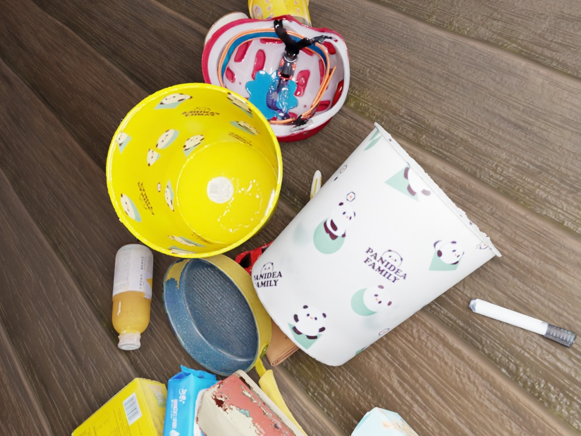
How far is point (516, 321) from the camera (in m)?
0.69
